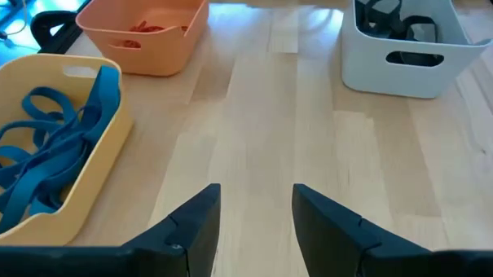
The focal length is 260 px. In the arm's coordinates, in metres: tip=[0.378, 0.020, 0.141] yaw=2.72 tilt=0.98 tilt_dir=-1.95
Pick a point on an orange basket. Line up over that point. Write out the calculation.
Orange basket: pixel (107, 17)
Going straight down, the gripper lands at: (257, 273)
Error right in the image ≈ -0.209 m
Error up in the image ≈ 0.348 m
Image right, in the arm's axes = (cos(yaw), sin(yaw)) = (cos(2.72), sin(2.72)) = (-0.912, 0.409)
Image up, in the arm's axes = (-sin(yaw), cos(yaw)) = (-0.409, -0.912)
Move = error right × image right + error up × image up = -0.209 × (-0.912, 0.409) + 0.348 × (-0.409, -0.912) = (0.048, -0.403) m
New position = tip + move = (0.378, 0.020) + (0.048, -0.403) = (0.426, -0.383) m
Length of the move = √(0.048² + (-0.403)²) = 0.406 m
Already lined up (within 0.02 m)? 0.406 ≥ 0.02, so no
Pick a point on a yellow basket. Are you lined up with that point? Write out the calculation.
Yellow basket: pixel (41, 69)
Going straight down, the gripper lands at: (257, 273)
Error right in the image ≈ -0.246 m
Error up in the image ≈ 0.211 m
Image right, in the arm's axes = (cos(yaw), sin(yaw)) = (cos(2.72), sin(2.72)) = (-0.912, 0.409)
Image up, in the arm's axes = (-sin(yaw), cos(yaw)) = (-0.409, -0.912)
Move = error right × image right + error up × image up = -0.246 × (-0.912, 0.409) + 0.211 × (-0.409, -0.912) = (0.138, -0.293) m
New position = tip + move = (0.378, 0.020) + (0.138, -0.293) = (0.516, -0.273) m
Length of the move = √(0.138² + (-0.293)²) = 0.324 m
Lined up (within 0.02 m)? 0.324 ≥ 0.02, so no
